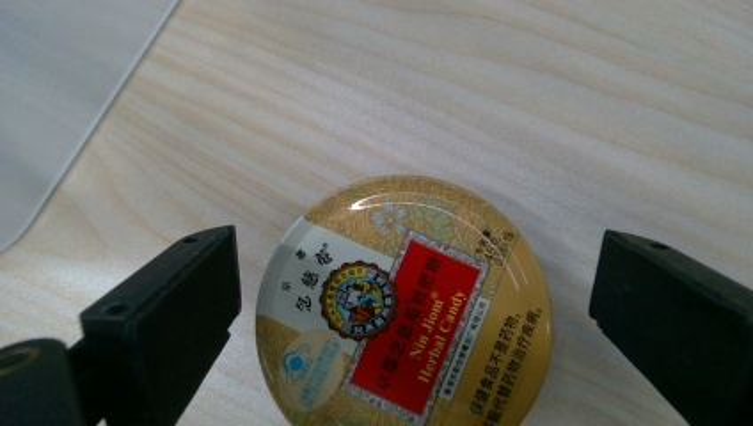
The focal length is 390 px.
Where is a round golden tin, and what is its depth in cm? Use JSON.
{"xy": [404, 313], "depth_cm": 9.0}
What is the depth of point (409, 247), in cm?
9.2
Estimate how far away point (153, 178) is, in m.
0.120
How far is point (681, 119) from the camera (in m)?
0.118
